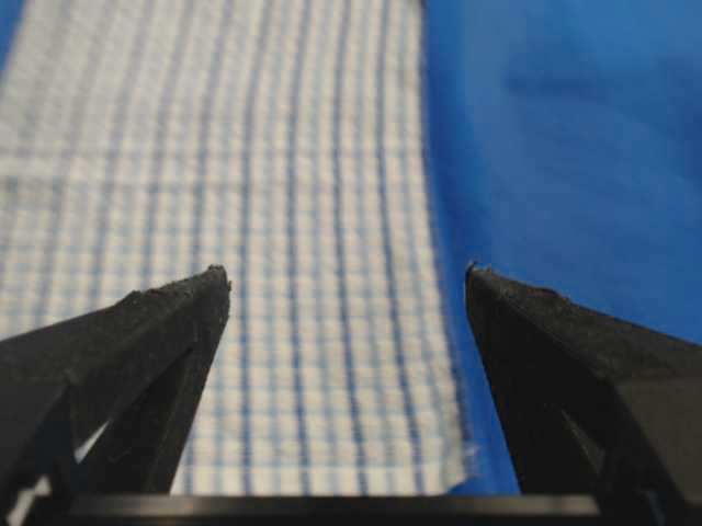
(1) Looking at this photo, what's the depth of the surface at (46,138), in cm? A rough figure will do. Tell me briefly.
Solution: 42 cm, roughly.
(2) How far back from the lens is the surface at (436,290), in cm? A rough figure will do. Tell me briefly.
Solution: Depth: 38 cm.
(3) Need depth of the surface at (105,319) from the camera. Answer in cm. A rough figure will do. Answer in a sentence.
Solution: The camera is 12 cm from the surface at (105,319).
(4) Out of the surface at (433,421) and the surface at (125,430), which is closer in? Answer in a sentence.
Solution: The surface at (125,430) is closest.
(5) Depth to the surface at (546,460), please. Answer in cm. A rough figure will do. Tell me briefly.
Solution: Somewhere near 12 cm.
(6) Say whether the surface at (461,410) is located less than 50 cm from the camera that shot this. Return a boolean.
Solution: true
